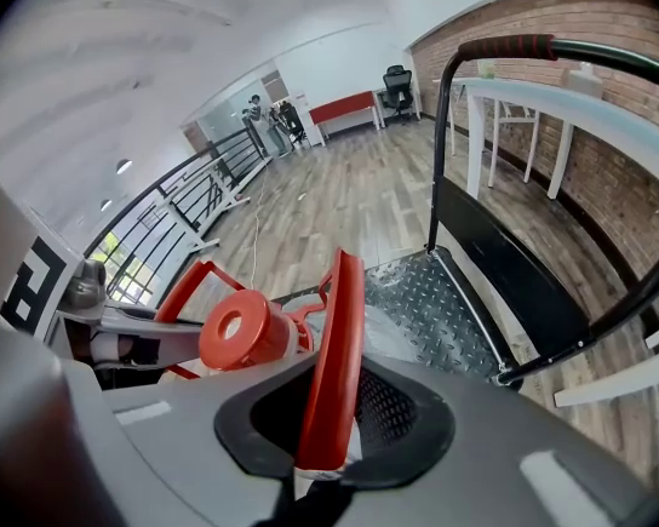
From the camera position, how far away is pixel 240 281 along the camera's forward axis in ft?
4.21

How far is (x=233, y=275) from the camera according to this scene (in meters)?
1.37

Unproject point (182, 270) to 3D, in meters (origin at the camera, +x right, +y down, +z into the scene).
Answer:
(-1.736, 0.084, 1.835)

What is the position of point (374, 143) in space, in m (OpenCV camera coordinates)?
(0.629, -1.716, 2.267)

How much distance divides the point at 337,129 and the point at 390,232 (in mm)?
3451

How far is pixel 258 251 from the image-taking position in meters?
1.45

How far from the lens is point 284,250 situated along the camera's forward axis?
4.353ft

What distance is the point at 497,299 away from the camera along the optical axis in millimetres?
570

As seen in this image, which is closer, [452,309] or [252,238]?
[452,309]

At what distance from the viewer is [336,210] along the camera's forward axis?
1.43 m

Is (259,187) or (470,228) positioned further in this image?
(259,187)

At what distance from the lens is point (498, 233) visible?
25.0 centimetres

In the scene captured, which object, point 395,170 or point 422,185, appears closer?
point 422,185

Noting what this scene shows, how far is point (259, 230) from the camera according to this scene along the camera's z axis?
168.1 centimetres

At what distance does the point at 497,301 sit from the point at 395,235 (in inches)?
24.81

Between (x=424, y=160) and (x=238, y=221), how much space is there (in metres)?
2.18

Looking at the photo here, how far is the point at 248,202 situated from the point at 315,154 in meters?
1.44

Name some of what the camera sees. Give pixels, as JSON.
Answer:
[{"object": "cap", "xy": [239, 328]}]
